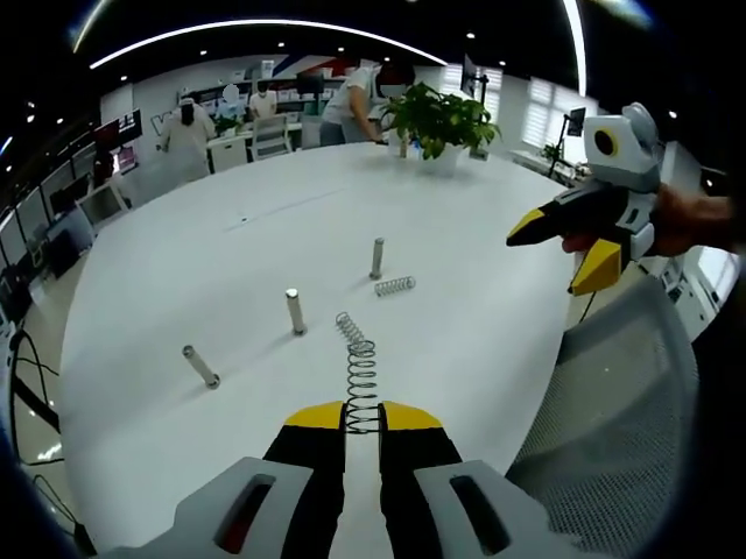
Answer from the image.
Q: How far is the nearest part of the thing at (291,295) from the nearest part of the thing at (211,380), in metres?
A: 0.096
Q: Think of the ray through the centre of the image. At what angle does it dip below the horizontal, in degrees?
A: 40
